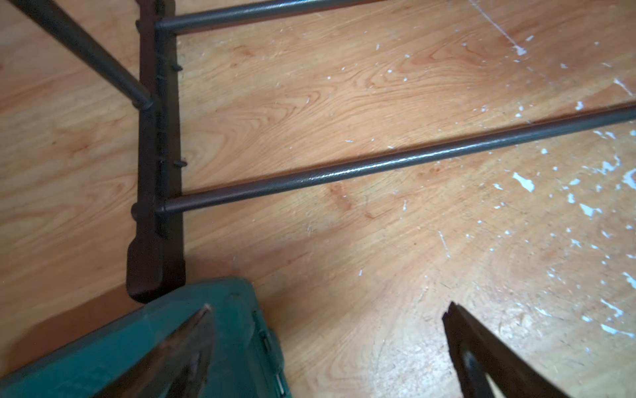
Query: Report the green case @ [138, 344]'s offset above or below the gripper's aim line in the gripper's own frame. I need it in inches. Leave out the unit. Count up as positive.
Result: -1.5
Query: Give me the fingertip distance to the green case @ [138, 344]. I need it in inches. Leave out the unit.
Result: 4.3
